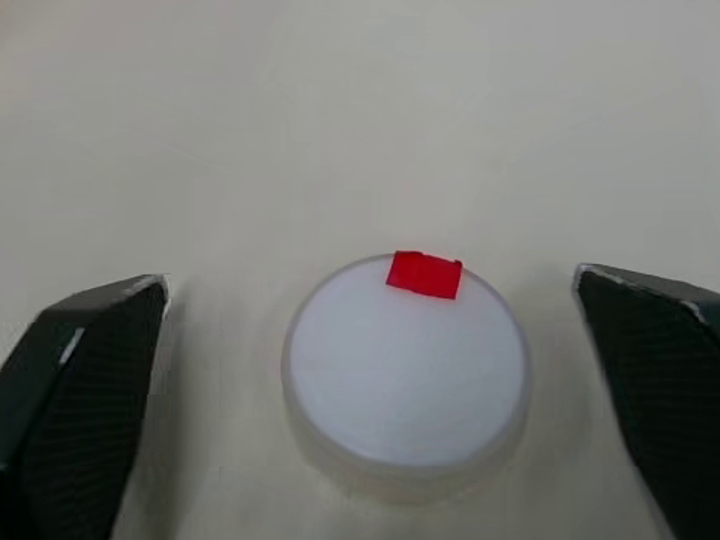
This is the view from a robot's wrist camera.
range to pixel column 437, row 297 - 9.4 cm.
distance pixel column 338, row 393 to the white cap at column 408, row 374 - 1.0 cm.
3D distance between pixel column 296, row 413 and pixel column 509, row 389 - 3.1 cm.
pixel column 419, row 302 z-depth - 9.3 cm.
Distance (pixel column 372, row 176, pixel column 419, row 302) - 4.1 cm.
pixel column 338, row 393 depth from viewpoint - 8.5 cm.
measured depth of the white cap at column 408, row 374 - 8.6 cm.
